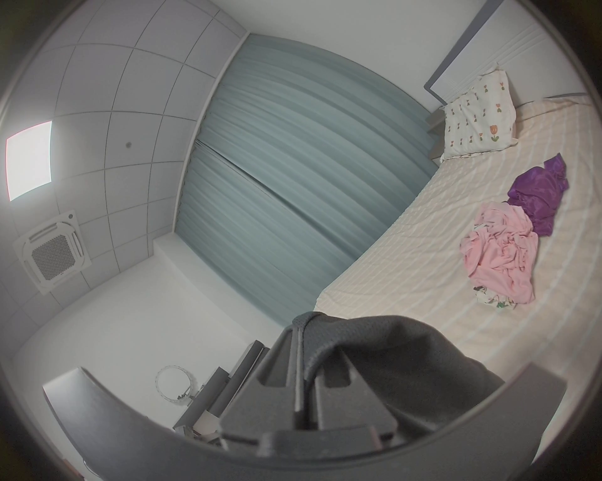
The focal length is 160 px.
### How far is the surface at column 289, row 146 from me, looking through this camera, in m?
1.502 m

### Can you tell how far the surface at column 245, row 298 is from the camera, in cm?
250.9 cm

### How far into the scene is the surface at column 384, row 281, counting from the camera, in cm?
78.8 cm

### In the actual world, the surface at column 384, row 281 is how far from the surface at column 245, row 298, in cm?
230.2 cm

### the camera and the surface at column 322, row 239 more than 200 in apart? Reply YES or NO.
NO

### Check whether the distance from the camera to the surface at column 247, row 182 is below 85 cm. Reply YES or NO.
NO

